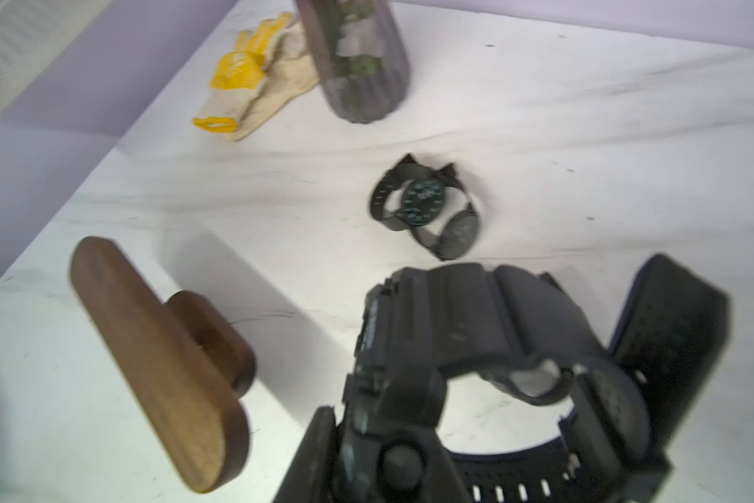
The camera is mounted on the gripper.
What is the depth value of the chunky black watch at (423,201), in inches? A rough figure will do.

Around 10 in.

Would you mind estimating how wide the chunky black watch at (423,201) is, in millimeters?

It's about 69 mm across.

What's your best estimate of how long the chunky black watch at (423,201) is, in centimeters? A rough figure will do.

Maybe 10 cm.

